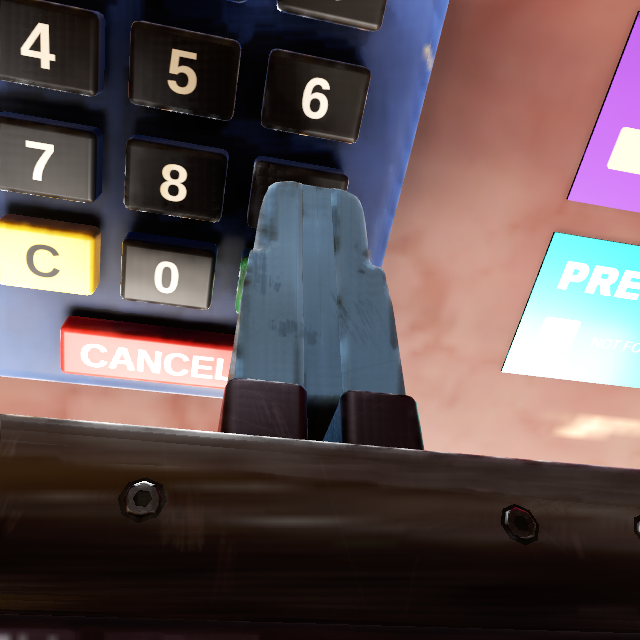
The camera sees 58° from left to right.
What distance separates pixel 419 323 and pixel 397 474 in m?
0.134

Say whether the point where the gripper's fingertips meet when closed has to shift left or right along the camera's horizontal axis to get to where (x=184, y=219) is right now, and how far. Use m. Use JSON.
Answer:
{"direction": "left", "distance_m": 0.028}

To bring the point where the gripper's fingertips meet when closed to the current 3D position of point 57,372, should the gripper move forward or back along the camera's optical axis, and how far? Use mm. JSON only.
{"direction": "forward", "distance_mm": 25}

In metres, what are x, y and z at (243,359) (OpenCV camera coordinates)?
(-0.011, 0.006, 0.083)

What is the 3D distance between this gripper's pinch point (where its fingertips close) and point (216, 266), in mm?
26

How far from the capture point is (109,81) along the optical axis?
0.124m

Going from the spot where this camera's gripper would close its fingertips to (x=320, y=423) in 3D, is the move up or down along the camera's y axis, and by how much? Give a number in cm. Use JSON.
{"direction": "down", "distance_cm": 3.1}

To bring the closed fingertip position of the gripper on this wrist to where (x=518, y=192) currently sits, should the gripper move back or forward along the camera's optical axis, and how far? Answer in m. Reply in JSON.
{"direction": "forward", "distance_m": 0.051}

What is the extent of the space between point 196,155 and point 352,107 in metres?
0.036

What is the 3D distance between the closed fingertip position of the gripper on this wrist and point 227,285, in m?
0.027

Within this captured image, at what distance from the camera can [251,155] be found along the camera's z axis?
13.4cm

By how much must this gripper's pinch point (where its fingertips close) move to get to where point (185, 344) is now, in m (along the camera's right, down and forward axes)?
(-0.030, 0.022, 0.017)

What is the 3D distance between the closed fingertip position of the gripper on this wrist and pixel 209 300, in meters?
0.028

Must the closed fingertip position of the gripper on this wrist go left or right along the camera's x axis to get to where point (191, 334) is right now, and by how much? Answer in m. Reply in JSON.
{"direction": "left", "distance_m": 0.029}

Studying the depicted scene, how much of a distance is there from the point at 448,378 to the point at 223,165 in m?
0.122

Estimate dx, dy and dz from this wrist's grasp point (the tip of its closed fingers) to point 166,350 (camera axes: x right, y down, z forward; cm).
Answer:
(-3.5, 2.3, 1.7)

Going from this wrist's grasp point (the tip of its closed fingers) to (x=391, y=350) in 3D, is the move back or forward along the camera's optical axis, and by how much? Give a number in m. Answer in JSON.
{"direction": "back", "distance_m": 0.040}

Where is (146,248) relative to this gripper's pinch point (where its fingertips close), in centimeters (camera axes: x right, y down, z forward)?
(-3.6, -0.1, 0.4)

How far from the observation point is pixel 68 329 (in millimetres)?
142

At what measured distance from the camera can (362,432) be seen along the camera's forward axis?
0.078m
